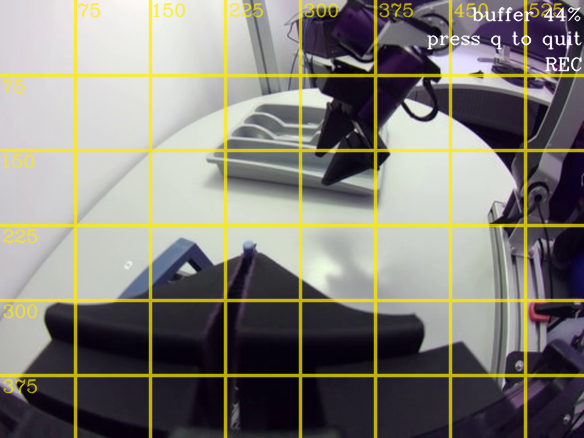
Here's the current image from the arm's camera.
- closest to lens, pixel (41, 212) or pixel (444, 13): pixel (444, 13)
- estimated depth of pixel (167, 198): 56cm
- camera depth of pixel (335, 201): 50cm
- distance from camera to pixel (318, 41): 114cm
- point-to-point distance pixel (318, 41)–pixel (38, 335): 150cm
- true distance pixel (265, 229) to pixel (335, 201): 14cm
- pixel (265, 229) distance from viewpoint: 47cm
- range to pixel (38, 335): 33cm
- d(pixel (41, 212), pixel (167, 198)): 33cm
